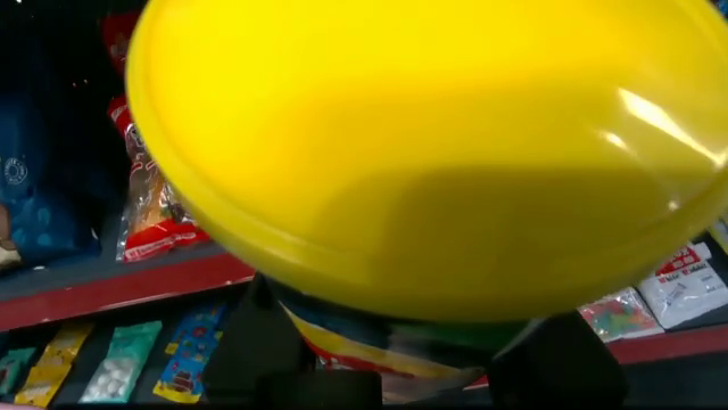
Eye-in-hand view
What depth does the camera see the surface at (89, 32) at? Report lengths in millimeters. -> 576 millimeters.
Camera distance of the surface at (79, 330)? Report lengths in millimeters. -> 952 millimeters.
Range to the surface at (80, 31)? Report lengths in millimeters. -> 575 millimeters.
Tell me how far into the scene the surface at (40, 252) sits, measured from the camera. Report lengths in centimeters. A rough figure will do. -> 51 centimeters.
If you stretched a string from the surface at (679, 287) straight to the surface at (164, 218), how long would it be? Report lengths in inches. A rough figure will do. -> 33 inches.
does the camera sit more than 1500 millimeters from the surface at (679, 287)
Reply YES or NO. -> NO.
